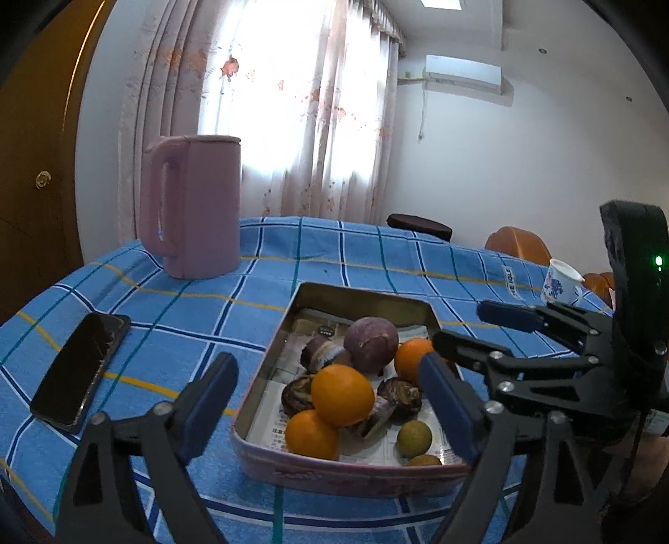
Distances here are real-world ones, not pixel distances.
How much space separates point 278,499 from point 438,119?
9.489 ft

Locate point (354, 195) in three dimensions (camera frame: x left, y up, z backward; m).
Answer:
(-0.239, 0.790, -2.126)

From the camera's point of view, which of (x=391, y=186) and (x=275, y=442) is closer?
(x=275, y=442)

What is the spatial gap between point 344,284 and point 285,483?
0.304 metres

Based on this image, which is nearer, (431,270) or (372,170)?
(431,270)

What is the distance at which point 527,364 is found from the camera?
3.75 inches

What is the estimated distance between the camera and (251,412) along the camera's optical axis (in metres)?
0.154

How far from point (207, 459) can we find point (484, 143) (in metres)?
2.835

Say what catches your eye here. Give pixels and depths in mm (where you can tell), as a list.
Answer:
- round purple fruit (370, 344): 204 mm
- black phone (80, 370)
- patterned cup (560, 280)
- pink jug (192, 205): 310 mm
- metal tray (268, 377)

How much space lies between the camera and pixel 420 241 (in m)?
0.490

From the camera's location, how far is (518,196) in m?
1.873

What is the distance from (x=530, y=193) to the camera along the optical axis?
1.792 metres

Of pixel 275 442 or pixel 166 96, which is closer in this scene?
pixel 275 442

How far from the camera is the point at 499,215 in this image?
205.1 cm

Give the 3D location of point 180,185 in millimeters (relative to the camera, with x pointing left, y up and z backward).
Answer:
(203, 139, -291)

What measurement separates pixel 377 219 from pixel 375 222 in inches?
1.76

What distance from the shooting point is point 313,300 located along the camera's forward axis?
0.946 feet

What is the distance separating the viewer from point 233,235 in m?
0.384
